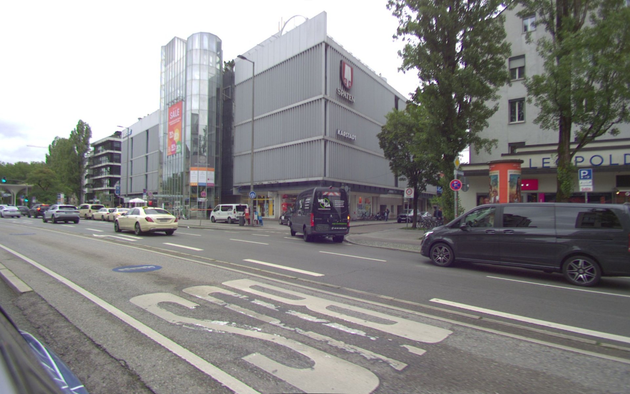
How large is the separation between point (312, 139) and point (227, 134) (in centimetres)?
1898

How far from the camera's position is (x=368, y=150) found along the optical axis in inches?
1580

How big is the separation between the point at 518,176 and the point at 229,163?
123 feet

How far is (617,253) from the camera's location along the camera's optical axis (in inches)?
273

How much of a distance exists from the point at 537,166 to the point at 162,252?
75.9ft

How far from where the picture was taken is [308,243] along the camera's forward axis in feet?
51.4

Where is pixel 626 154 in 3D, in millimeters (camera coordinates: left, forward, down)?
(-18890, 19530, -2409)

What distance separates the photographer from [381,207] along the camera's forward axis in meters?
50.1

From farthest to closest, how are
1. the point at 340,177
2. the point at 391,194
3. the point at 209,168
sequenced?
the point at 391,194
the point at 209,168
the point at 340,177

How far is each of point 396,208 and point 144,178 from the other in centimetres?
5371

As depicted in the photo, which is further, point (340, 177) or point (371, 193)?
point (371, 193)

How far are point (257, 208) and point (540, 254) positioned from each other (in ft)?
122

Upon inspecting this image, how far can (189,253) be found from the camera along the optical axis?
11.4 metres

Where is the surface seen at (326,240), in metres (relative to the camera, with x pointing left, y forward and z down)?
(-0.82, 16.19, 2.14)

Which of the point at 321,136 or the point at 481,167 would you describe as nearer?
the point at 481,167

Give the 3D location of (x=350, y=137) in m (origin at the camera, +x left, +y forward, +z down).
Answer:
(-4.47, 35.97, -6.29)

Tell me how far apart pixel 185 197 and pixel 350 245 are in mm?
31592

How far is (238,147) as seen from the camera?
43261mm

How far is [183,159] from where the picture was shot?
140 ft

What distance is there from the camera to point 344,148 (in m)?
35.4

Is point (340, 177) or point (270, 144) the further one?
point (270, 144)

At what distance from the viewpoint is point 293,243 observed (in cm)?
1667

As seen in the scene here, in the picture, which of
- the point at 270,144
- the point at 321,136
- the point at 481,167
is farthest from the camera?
the point at 270,144
